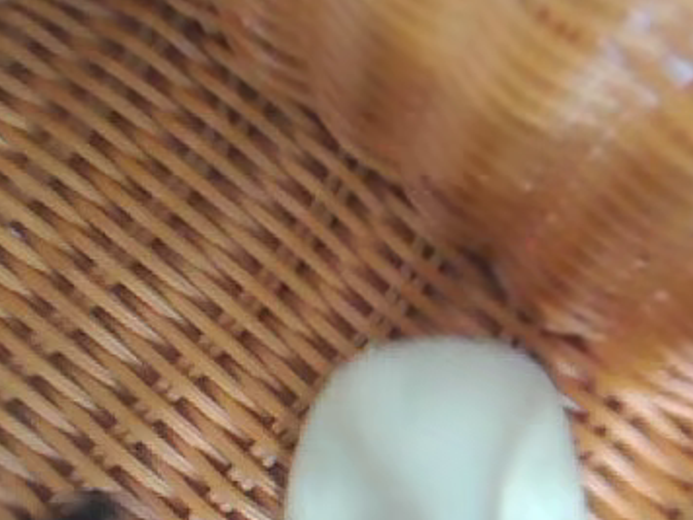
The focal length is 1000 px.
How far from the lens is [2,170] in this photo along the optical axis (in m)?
0.21

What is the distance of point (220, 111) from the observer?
0.681 feet

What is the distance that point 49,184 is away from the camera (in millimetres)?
206

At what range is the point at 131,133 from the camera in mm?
207

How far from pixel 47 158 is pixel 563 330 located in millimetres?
109

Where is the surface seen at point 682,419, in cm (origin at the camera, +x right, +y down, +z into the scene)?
(6.6, 3.1, 19.1)

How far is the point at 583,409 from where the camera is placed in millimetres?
192

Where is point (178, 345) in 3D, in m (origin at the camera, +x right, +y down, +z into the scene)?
(-0.033, 0.017, 0.198)

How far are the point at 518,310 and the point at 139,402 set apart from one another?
0.252ft

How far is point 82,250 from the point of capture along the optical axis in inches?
7.98

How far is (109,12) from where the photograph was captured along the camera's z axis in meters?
0.21

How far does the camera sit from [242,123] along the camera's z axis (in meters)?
0.21

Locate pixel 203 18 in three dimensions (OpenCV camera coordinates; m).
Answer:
(-0.029, -0.049, 0.210)

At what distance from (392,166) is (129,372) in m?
0.07

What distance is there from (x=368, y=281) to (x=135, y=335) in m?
0.05

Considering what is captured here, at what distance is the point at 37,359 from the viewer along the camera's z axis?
0.652 feet

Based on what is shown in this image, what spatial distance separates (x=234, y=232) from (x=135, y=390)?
3.7 centimetres
